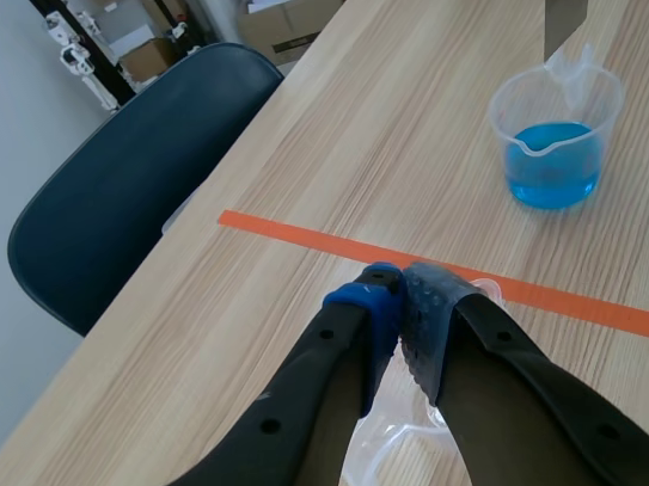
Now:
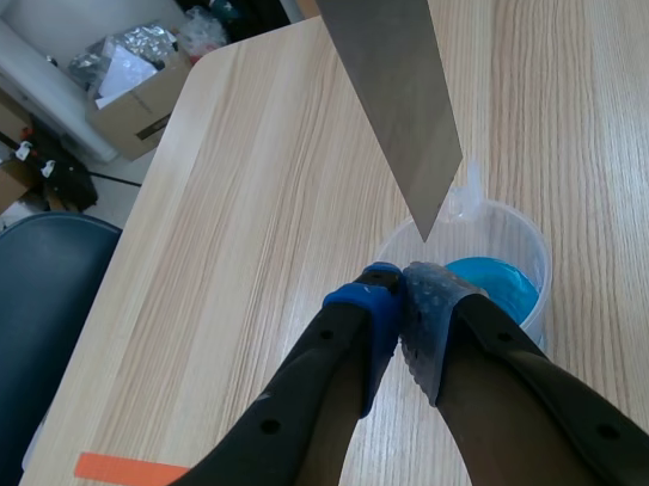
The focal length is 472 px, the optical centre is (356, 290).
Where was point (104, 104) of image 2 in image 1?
[254, 10]
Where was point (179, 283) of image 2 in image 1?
[325, 118]
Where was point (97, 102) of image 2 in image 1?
[249, 6]
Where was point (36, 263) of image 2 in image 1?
[219, 79]
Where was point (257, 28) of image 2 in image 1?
out of view
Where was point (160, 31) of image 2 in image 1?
out of view
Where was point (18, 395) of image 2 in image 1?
[178, 172]
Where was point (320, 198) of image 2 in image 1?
[454, 80]
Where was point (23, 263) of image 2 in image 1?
[210, 76]
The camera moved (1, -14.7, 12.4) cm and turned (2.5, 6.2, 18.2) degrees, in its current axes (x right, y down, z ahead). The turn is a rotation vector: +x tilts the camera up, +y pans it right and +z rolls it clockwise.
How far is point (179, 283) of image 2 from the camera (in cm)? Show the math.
In image 1: (325, 118)
Lens distortion: small
Corrected for the turn = (325, 118) rotated by (-2.5, -6.2, -18.2) degrees = (225, 164)
Parallax in y = 164 − 283 = -119 px
Pixels from centre = 164 − 290 = -126 px
Depth = (focal length × move down − pixels from centre × move ahead) / parallax = (472 × (-14.7) − (-126) × 12.4) / (-119) = (-6938.4 − (-1562.4)) / (-119) = -5376 / (-119) = 45.2 cm
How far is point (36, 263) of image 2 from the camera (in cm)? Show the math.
In image 1: (219, 79)
Lens distortion: small
Corrected for the turn = (219, 79) rotated by (-2.5, -6.2, -18.2) degrees = (107, 157)
Parallax in y = 157 − 263 = -106 px
Pixels from centre = 157 − 290 = -133 px
Depth = (focal length × move down − pixels from centre × move ahead) / parallax = (472 × (-14.7) − (-133) × 12.4) / (-106) = (-6938.4 − (-1649.2)) / (-106) = -5289.2 / (-106) = 49.9 cm
